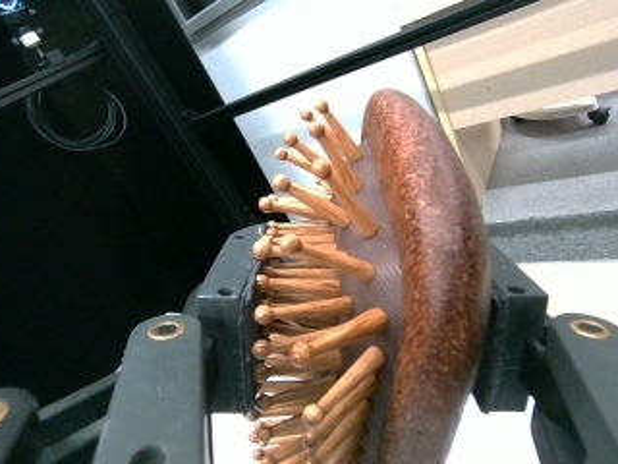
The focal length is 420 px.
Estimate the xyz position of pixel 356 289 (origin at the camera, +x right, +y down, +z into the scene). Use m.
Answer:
(0.010, 0.012, 0.090)

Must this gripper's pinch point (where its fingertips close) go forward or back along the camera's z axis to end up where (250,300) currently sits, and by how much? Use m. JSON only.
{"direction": "back", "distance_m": 0.024}

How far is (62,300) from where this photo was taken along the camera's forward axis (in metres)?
1.234

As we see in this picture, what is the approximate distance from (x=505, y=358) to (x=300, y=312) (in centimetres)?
4.4

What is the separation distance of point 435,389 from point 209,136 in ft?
4.682

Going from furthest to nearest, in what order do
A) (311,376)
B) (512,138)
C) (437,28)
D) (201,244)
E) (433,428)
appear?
(512,138) > (201,244) > (437,28) > (311,376) > (433,428)

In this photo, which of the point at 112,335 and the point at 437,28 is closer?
the point at 437,28

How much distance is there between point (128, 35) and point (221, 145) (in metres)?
0.415

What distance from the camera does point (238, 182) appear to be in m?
1.488

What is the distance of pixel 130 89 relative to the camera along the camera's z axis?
134.1cm

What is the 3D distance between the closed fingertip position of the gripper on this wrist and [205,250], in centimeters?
150.9

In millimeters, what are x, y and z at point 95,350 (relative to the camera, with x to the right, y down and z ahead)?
(-654, 365, 1295)

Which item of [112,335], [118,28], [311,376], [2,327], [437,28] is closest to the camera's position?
[311,376]

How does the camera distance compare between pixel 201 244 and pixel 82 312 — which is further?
pixel 201 244

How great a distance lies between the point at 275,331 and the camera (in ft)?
0.302

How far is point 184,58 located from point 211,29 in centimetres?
21.0

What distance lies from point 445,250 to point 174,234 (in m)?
1.493

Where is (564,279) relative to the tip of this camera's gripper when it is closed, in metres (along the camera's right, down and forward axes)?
(0.196, 0.032, 0.221)

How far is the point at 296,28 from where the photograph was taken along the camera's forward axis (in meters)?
1.284

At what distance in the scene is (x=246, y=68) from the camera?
4.786 feet

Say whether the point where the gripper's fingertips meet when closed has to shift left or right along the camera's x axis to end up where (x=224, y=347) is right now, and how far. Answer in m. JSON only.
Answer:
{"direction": "left", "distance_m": 0.028}

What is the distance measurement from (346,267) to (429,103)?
1.303 m

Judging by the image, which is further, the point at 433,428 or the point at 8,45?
the point at 8,45

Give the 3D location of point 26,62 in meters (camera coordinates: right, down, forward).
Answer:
(-0.779, -0.466, 1.163)

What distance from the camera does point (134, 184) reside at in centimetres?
138.6

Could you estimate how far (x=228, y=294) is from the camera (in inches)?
3.44

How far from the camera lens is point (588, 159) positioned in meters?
1.396
